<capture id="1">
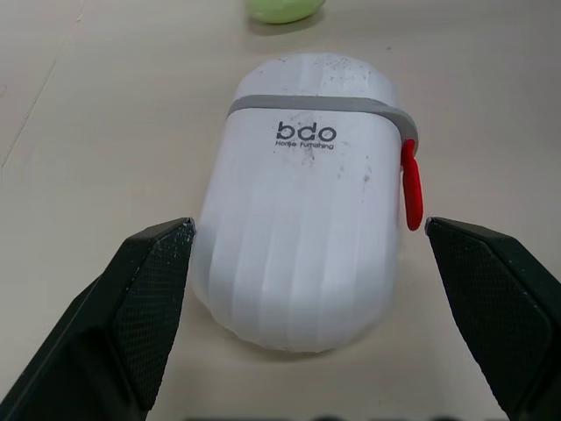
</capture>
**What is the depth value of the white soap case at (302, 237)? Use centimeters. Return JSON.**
{"result_cm": 9.2}

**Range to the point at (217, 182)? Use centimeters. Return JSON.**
{"result_cm": 10.9}

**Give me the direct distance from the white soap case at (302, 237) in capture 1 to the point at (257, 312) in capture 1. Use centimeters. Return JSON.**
{"result_cm": 2.3}

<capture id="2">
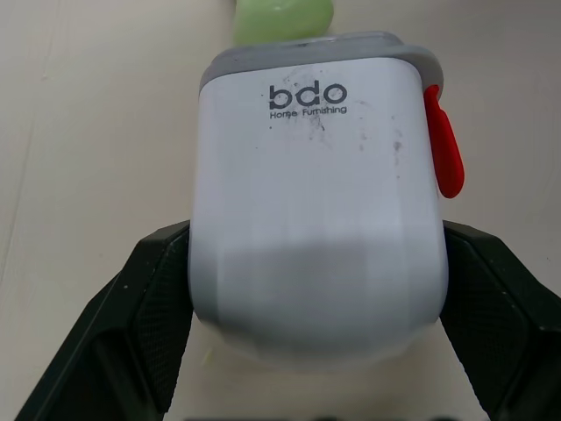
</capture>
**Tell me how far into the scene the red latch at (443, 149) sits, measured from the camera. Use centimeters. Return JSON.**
{"result_cm": 10.2}

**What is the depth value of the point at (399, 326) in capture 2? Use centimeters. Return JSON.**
{"result_cm": 7.1}

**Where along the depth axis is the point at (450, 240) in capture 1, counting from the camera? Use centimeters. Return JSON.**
{"result_cm": 9.2}

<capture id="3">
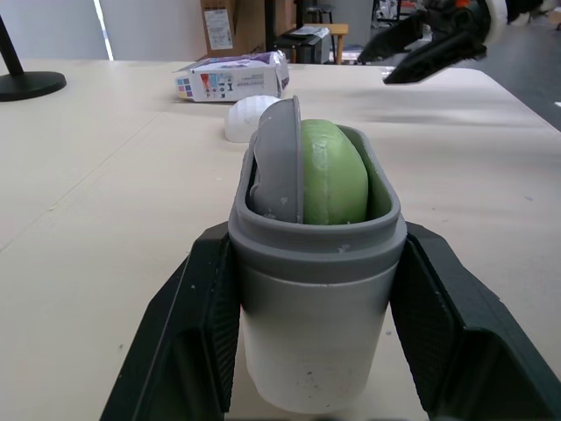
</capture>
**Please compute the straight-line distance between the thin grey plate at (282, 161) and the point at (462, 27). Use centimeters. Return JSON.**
{"result_cm": 32.9}

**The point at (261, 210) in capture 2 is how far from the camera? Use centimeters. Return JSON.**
{"result_cm": 7.8}

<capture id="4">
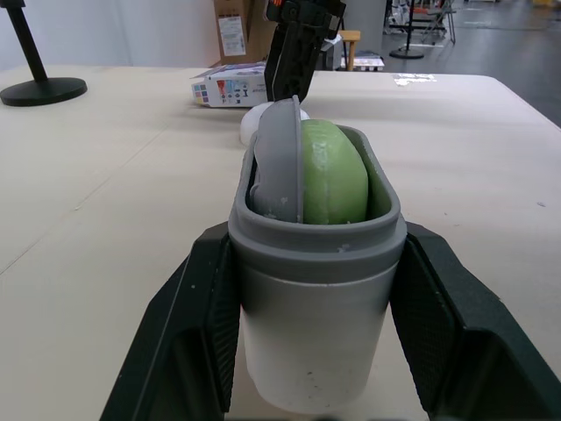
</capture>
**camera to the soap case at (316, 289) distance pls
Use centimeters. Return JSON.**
{"result_cm": 7.1}

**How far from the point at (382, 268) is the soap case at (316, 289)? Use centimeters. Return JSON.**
{"result_cm": 1.5}

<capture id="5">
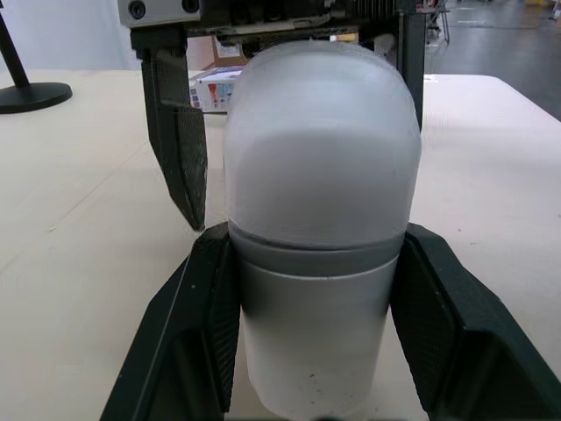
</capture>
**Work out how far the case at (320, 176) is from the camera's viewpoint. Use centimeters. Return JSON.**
{"result_cm": 6.3}

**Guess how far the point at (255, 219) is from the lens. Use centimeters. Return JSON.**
{"result_cm": 6.9}

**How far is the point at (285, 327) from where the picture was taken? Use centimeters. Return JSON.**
{"result_cm": 7.9}

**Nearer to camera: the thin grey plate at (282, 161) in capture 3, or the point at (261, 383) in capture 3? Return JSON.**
{"result": "thin grey plate at (282, 161) in capture 3"}

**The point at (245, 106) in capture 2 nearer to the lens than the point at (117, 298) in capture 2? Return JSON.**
{"result": false}

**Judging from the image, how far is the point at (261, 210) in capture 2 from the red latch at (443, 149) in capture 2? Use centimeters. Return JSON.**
{"result_cm": 6.1}

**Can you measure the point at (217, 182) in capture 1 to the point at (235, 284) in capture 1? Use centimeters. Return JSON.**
{"result_cm": 3.5}

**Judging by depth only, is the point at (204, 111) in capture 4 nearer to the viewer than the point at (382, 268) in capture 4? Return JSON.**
{"result": false}

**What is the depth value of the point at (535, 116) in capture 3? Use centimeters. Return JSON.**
{"result_cm": 35.9}

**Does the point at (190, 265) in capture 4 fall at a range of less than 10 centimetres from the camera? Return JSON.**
{"result": true}

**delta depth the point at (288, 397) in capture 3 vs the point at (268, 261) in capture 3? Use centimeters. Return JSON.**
{"result_cm": 2.5}

